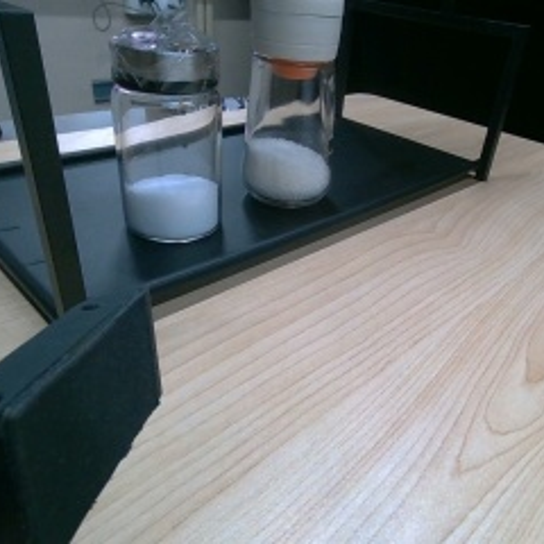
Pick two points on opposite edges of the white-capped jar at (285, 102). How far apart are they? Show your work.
Real size ~ 5.9 cm
Edges: (247, 100), (335, 105)
Size in the image = sqrt((335 - 247)**2 + (105 - 100)**2) = 88 px
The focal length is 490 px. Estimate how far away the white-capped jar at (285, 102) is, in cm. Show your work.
Depth = focal length * real size / size in the image = 490 * 5.9 / 88 = 32.9 cm
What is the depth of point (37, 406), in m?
0.061
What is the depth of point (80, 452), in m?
0.069
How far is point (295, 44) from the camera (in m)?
0.293
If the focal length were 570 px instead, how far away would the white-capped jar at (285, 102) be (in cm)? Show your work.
Depth = focal length * real size / size in the image = 570 * 5.9 / 88 = 38.2 cm
